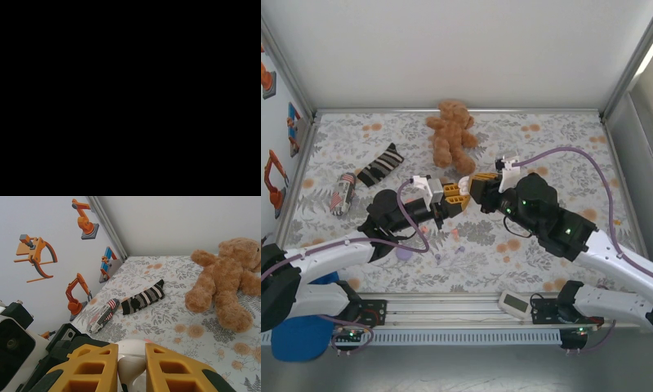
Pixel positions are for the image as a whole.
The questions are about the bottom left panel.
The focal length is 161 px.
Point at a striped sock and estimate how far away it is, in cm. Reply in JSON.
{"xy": [142, 298], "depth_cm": 58.3}
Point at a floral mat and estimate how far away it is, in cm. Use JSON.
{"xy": [171, 314], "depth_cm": 49.8}
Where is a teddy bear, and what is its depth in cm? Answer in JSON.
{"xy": [224, 286], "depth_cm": 41.0}
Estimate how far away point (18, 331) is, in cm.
12.1
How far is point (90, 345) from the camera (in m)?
0.14
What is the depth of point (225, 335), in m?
0.39
